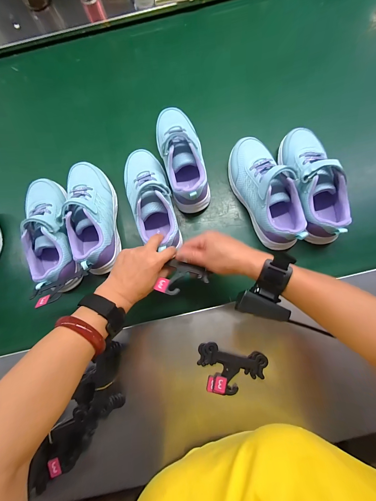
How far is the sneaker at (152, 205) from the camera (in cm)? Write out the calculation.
Edge pixels: (135, 150), (166, 248)
Actual size across the line of sight ≈ 20.2 cm
Size in pixels = sqrt((166 - 135)^2 + (248 - 150)^2) = 103 px
Focal length ≈ 220 px
Distance from the camera = focal length * actual size / size in pixels = 220 * 20.2 / 103 = 43.1 cm
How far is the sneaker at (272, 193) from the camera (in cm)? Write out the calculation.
Edge pixels: (239, 139), (296, 243)
Actual size across the line of sight ≈ 23.0 cm
Size in pixels = sqrt((296 - 239)^2 + (243 - 139)^2) = 119 px
Distance from the camera = focal length * actual size / size in pixels = 220 * 23.0 / 119 = 42.5 cm
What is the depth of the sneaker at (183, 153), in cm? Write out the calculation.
Edge pixels: (166, 107), (200, 211)
Actual size across the line of sight ≈ 22.9 cm
Size in pixels = sqrt((200 - 166)^2 + (211 - 107)^2) = 109 px
Distance from the camera = focal length * actual size / size in pixels = 220 * 22.9 / 109 = 46.2 cm
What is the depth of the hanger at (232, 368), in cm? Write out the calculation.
Edge pixels: (197, 363), (268, 363)
Actual size across the line of sight ≈ 12.0 cm
Size in pixels = 268 - 197 = 71 px
Distance from the camera = focal length * actual size / size in pixels = 220 * 12.0 / 71 = 37.2 cm
